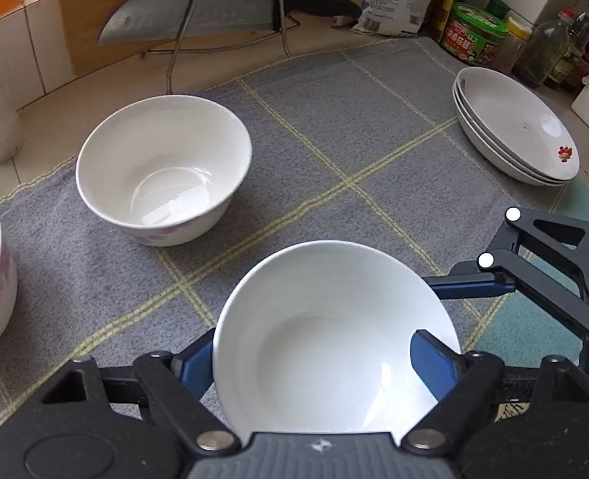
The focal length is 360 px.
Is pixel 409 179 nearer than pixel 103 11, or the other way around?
pixel 103 11

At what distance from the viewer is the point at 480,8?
0.498 m

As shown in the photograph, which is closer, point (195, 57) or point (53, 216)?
point (53, 216)

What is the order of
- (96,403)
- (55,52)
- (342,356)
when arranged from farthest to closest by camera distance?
(55,52)
(342,356)
(96,403)

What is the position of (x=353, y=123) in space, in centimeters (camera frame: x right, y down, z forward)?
(5.5, -11.2, 33.1)

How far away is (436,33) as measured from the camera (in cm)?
47.8

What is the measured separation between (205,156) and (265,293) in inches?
5.37

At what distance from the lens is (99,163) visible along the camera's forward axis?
0.209 metres

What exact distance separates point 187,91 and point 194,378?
286 mm

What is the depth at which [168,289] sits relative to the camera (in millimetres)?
216

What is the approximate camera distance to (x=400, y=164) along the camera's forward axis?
0.313 metres

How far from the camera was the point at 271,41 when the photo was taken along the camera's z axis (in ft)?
1.277

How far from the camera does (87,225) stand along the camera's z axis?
8.78 inches

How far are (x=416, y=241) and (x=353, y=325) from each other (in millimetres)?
124

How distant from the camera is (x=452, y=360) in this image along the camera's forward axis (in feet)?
0.349

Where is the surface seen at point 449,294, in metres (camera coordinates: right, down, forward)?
(0.074, 0.026, 0.159)

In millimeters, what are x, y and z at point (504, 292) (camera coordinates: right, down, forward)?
(98, 24, 146)

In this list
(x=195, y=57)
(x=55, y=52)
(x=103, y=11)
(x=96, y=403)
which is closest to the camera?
(x=96, y=403)

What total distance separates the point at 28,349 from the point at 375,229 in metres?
0.262

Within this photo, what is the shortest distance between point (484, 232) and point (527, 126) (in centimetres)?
21.0

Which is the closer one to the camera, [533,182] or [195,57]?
[533,182]

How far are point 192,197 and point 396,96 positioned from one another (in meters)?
0.263

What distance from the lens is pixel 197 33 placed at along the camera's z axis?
0.282 metres
